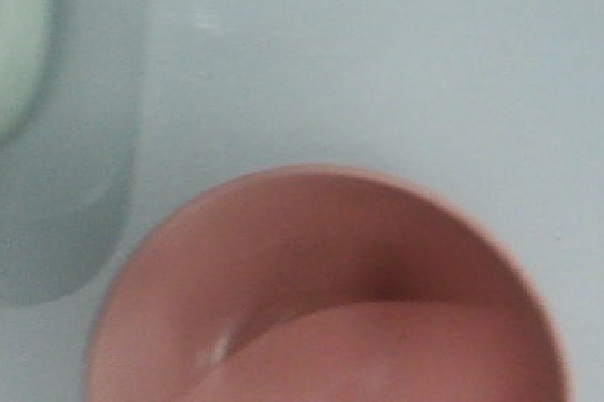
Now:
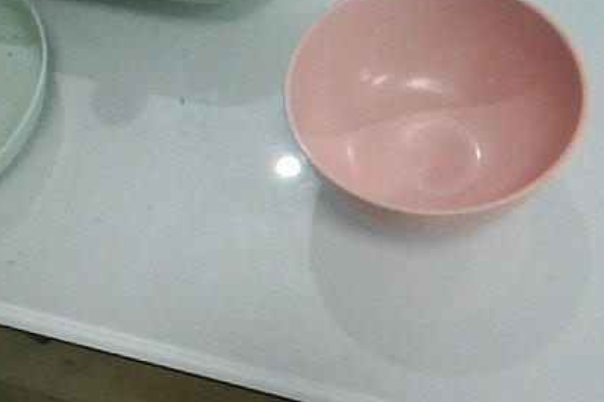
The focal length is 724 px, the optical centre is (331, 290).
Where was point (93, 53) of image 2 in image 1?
out of view
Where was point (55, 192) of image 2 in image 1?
out of view
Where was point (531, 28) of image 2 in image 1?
[464, 232]
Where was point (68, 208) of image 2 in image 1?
out of view
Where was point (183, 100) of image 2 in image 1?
out of view
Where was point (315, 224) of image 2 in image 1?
out of view
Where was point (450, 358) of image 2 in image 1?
out of view
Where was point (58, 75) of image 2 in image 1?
out of view
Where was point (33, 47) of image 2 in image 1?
out of view
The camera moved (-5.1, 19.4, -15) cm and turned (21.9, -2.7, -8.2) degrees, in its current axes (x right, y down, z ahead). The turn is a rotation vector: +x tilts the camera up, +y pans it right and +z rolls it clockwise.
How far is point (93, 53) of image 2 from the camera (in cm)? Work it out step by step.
In image 1: out of view, so can't triangulate
Depth: about 41.5 cm
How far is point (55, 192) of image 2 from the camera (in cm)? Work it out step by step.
In image 1: out of view, so can't triangulate
Depth: about 37.8 cm
